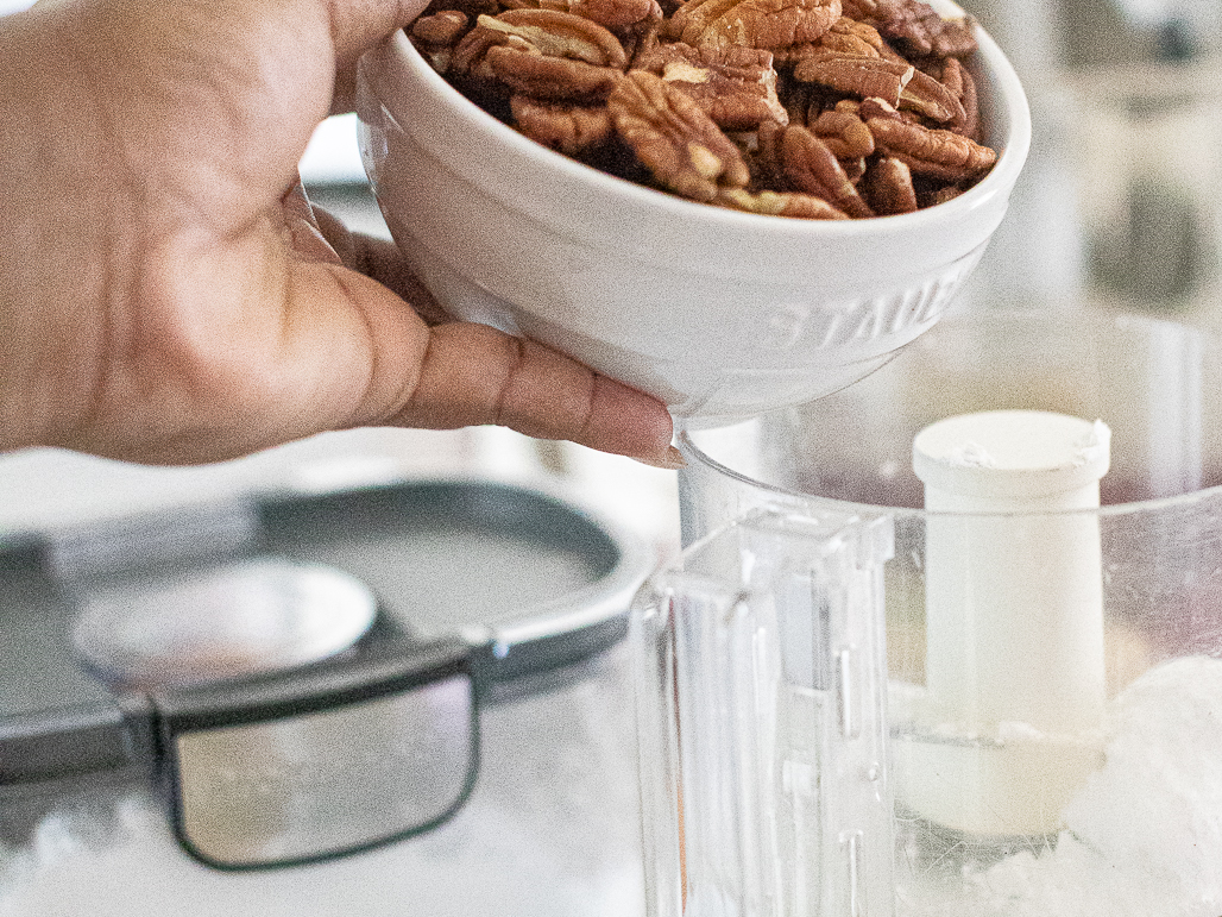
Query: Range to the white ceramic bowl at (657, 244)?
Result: Approximately 662 mm
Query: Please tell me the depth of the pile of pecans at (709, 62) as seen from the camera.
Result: Approximately 695 mm
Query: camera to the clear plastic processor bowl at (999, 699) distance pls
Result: Approximately 744 mm
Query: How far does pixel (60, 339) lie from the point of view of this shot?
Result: Approximately 693 mm
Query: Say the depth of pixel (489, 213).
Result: Approximately 673 mm
